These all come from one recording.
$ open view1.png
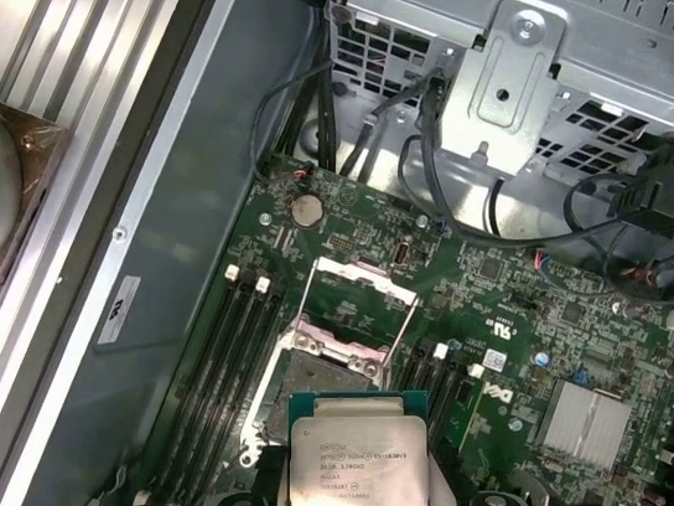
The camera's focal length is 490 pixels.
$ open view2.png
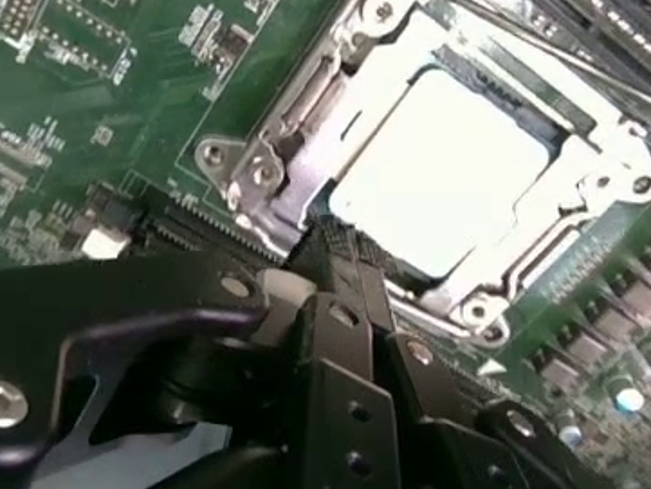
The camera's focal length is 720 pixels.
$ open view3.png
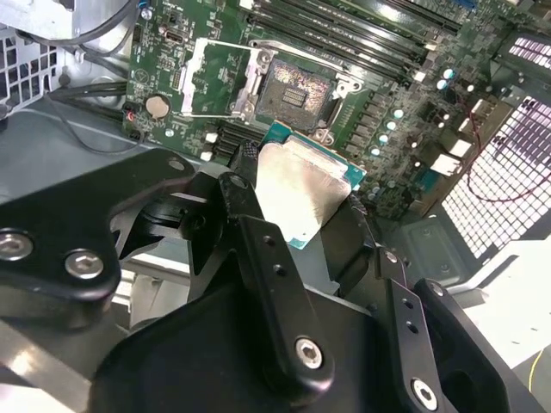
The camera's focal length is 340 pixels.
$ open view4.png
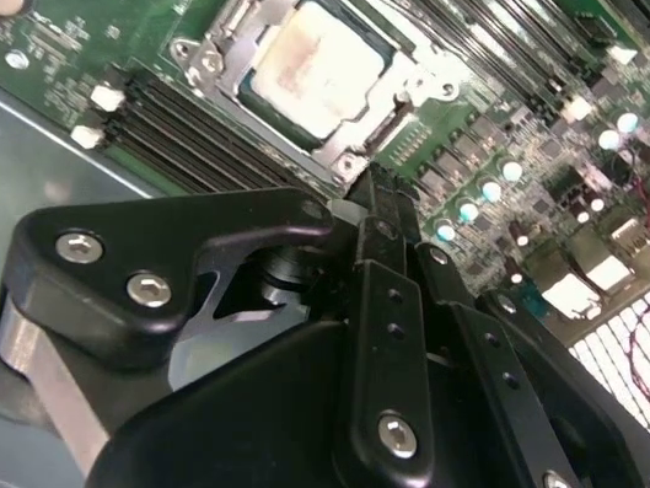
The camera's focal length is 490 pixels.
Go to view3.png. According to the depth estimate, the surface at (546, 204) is 222 mm from the camera.
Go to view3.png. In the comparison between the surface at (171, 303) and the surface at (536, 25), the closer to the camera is the surface at (536, 25).
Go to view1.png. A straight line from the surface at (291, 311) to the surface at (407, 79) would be 159 mm long.
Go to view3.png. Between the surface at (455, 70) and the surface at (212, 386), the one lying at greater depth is the surface at (455, 70).
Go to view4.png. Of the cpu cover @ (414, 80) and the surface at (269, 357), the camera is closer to the surface at (269, 357).
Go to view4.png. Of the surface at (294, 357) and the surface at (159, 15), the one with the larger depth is the surface at (159, 15).
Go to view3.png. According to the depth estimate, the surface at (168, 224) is 105 mm from the camera.
